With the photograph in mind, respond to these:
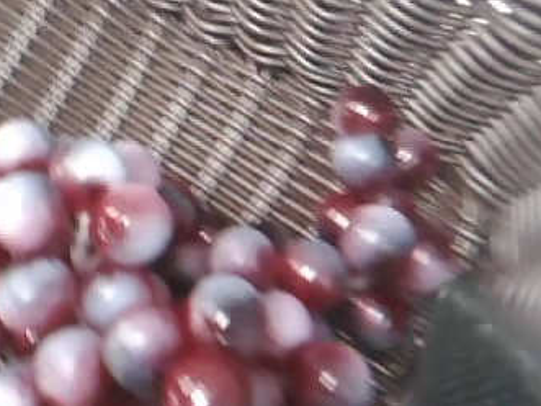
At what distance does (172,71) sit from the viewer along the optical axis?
29.4 cm

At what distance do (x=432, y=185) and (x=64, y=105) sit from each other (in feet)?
0.449

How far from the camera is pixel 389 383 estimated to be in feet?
0.899

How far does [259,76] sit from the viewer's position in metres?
0.292

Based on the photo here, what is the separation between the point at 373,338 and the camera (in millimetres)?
270

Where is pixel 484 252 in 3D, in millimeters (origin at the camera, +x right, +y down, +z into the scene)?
(71, 17, 276)

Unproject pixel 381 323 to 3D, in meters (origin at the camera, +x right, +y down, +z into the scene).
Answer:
(0.036, 0.039, 0.269)

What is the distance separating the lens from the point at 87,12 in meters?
0.298

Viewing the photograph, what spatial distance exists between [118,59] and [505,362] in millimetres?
228

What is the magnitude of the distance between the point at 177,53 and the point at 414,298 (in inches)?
4.79

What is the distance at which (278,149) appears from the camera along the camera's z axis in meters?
0.289

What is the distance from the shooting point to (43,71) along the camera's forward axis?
297 mm

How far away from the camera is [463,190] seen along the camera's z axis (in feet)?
0.916

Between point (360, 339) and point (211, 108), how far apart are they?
0.097 m

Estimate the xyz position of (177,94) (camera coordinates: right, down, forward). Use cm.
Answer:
(-3.4, -4.0, 29.3)

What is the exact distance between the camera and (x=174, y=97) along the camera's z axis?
0.293 metres
